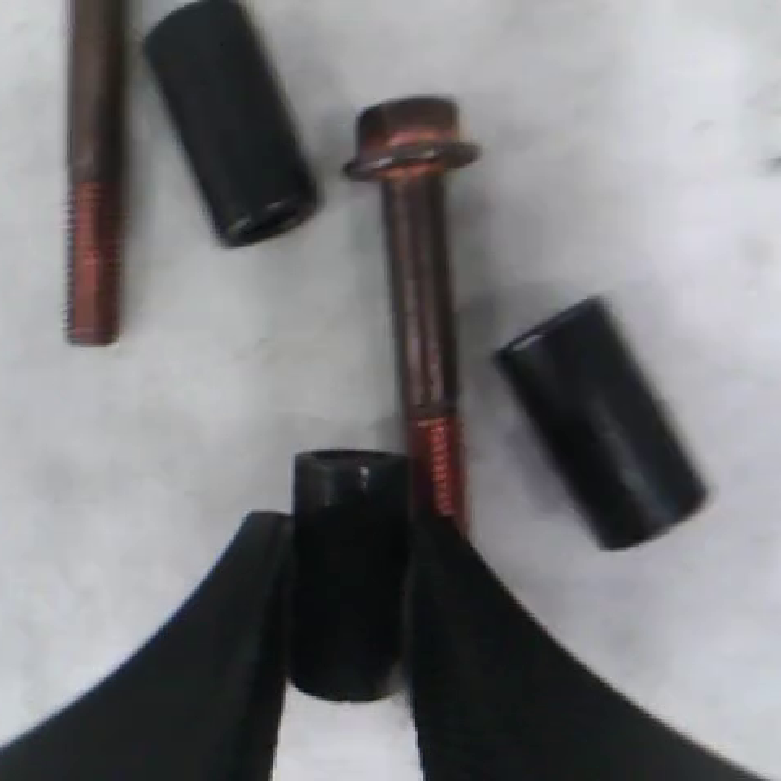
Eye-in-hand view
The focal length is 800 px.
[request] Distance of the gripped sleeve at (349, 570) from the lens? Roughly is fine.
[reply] About 11 cm from the camera.
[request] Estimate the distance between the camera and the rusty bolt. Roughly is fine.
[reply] Around 13 cm.
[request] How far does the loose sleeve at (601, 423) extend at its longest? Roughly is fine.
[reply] 3 cm.
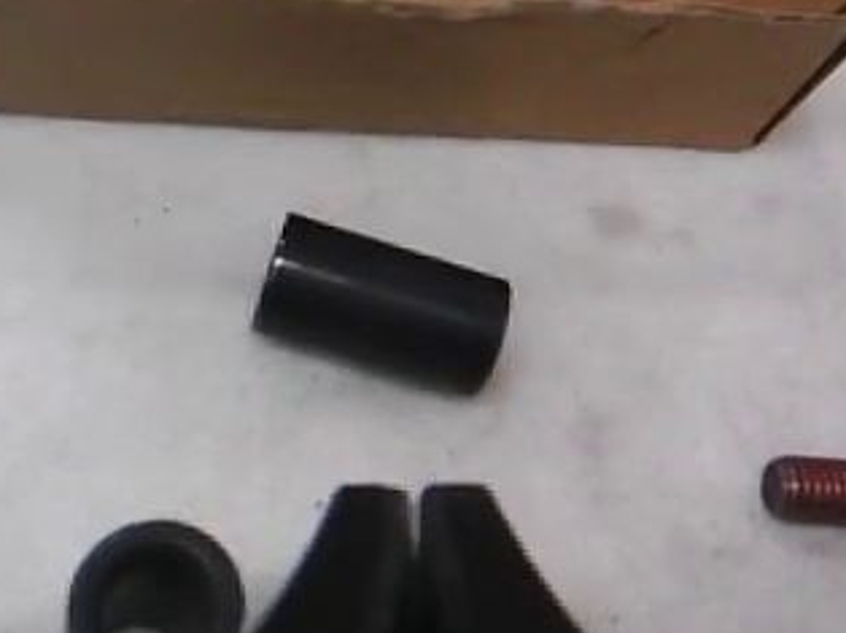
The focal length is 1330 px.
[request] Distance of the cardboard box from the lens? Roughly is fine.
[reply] About 20 cm from the camera.
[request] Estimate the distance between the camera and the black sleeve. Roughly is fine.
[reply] Around 18 cm.
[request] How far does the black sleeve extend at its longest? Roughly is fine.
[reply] 3 cm.
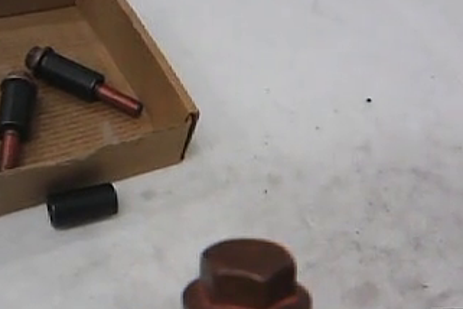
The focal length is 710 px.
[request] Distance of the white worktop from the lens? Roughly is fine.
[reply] About 51 cm from the camera.
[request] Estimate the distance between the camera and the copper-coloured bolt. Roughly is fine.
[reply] Around 11 cm.
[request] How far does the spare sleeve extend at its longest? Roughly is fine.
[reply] 4 cm.
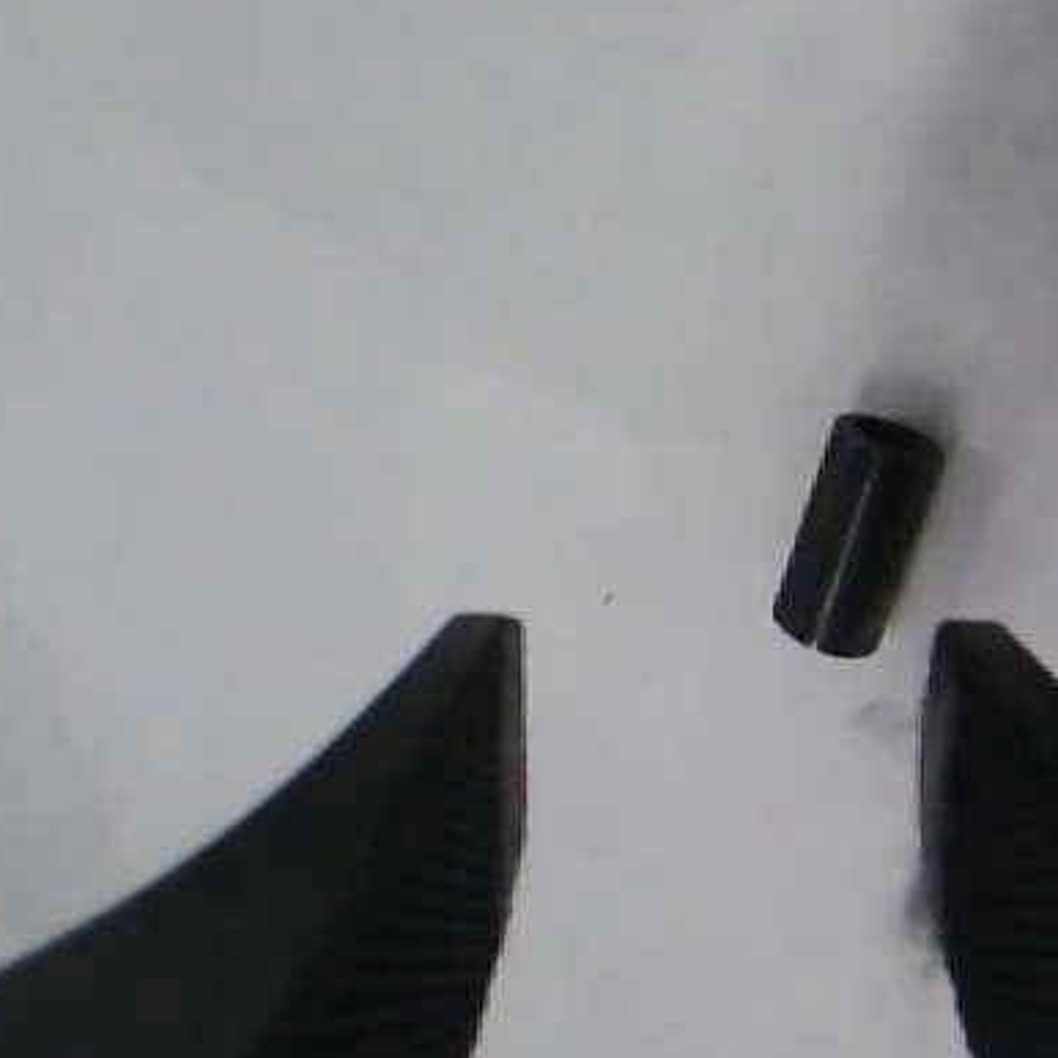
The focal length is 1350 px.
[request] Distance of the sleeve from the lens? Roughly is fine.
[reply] About 20 cm from the camera.
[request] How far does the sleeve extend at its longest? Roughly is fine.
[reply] 4 cm.
